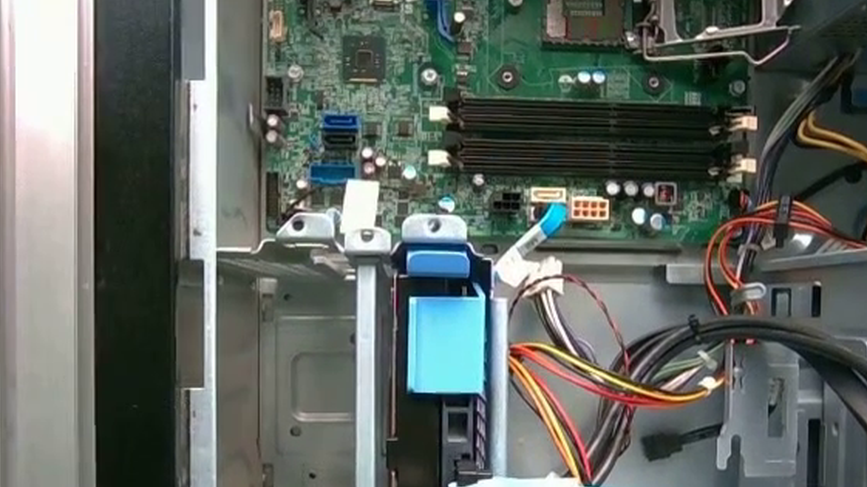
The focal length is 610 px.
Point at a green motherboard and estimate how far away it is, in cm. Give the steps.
Pixel: (513, 20)
Edges: (266, 86), (743, 94)
Span in the image = √((743 − 266)² + (94 − 86)²) = 477 px
Physical span ≈ 24.4 cm
Distance from the camera = focal length × physical span ÷ span in the image = 610 × 24.4 ÷ 477 = 31.2 cm
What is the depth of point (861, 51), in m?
0.298
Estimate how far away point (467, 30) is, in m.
0.308
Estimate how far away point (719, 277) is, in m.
0.310
